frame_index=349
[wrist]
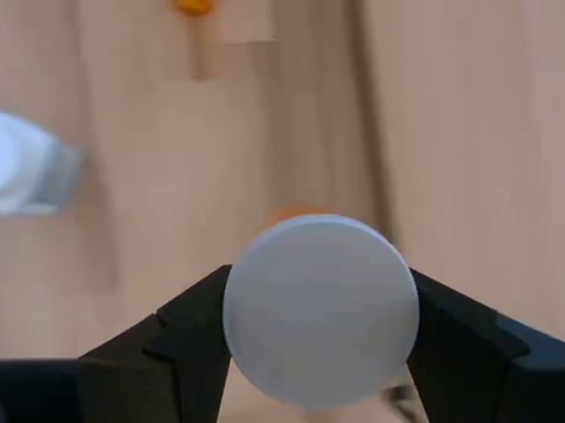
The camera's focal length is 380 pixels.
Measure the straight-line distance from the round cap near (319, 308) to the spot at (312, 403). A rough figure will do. approximately 1 inch
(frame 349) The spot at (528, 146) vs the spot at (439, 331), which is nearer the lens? the spot at (439, 331)
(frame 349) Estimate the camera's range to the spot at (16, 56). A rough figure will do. approximately 10 inches
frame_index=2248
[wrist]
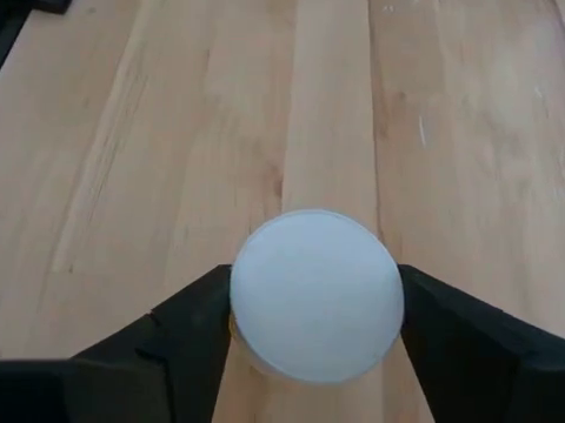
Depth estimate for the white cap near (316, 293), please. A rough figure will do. approximately 4 inches
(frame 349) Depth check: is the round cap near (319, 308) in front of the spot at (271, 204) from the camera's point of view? yes
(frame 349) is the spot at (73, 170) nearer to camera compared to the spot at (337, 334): no
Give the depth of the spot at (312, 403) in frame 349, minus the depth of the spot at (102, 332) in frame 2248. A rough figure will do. -2 inches
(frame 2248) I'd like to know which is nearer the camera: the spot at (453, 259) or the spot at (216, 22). the spot at (453, 259)
